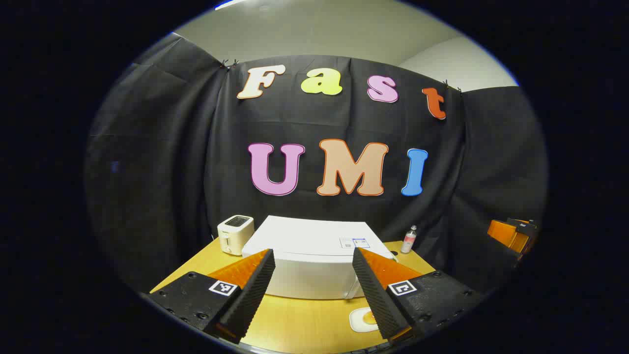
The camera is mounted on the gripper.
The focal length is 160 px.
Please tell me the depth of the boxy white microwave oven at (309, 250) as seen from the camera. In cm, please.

36.1

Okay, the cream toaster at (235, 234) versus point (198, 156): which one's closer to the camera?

cream toaster at (235, 234)

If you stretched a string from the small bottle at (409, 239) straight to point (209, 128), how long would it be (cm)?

128.9

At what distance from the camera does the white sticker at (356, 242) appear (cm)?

41.4

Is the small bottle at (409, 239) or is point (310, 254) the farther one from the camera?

small bottle at (409, 239)

